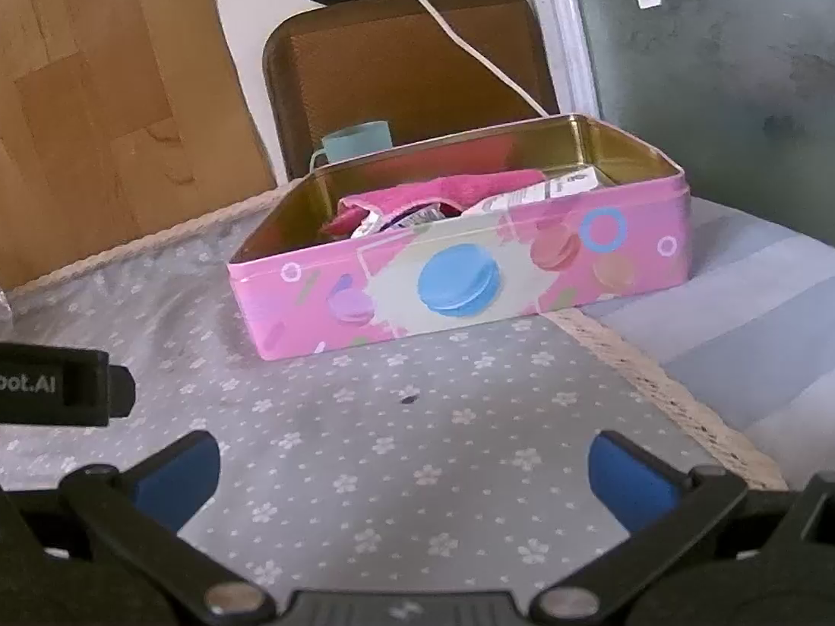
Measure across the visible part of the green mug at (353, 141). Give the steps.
Real size ≈ 9.8 cm
Endpoints: (311, 155), (389, 131)
Size in pixels = √((389 − 311)² + (155 − 131)²) = 82 px
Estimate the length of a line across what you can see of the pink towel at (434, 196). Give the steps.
Real size ≈ 19.8 cm
Endpoints: (334, 218), (543, 174)
Size in pixels = √((543 − 334)² + (218 − 174)²) = 214 px
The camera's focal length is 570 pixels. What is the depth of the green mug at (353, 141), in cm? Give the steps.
Depth = focal length × real size / size in pixels = 570 × 9.8 / 82 = 68.1 cm
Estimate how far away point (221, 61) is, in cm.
61.5
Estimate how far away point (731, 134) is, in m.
0.48
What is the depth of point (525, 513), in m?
0.22
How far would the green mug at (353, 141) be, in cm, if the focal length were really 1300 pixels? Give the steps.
Depth = focal length × real size / size in pixels = 1300 × 9.8 / 82 = 155.4 cm
